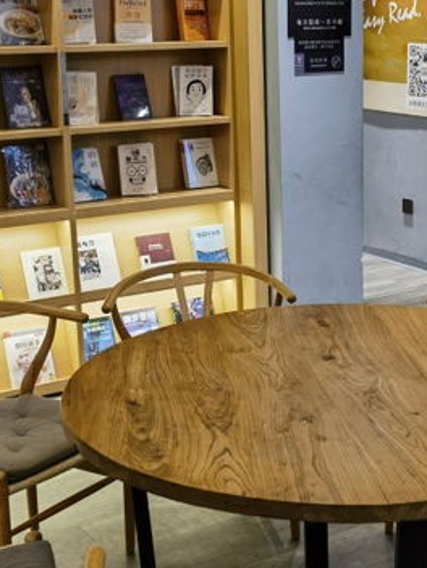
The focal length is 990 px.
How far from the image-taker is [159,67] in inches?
169

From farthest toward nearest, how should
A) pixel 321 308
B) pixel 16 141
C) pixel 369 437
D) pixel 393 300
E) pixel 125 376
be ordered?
pixel 393 300
pixel 16 141
pixel 321 308
pixel 125 376
pixel 369 437

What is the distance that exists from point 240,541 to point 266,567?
181 millimetres

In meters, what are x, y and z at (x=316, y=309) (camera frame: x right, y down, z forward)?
(0.29, 0.07, 2.78)

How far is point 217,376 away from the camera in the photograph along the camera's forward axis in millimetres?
2277

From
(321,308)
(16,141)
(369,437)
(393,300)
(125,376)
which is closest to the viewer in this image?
(369,437)

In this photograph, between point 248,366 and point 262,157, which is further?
point 262,157

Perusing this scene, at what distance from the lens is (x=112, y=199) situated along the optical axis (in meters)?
4.19

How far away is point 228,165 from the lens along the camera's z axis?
4.33 meters

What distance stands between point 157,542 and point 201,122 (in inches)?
72.7

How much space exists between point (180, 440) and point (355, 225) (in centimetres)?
262

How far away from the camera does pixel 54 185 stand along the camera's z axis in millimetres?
4091

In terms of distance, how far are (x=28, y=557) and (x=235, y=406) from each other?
1.71 ft

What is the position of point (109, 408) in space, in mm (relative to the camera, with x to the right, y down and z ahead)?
(-213, 257, 2094)

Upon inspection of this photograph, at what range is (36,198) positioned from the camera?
13.3ft

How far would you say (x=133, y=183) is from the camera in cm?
428

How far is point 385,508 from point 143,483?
0.44 meters

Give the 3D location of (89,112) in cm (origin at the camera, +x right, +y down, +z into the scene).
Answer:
(-50, -70, 410)

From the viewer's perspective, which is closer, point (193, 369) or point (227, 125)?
point (193, 369)

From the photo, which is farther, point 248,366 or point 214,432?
point 248,366

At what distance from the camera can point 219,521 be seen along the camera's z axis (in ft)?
10.6

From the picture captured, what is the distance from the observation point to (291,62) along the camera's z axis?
4.09 metres

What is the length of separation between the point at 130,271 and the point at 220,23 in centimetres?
114
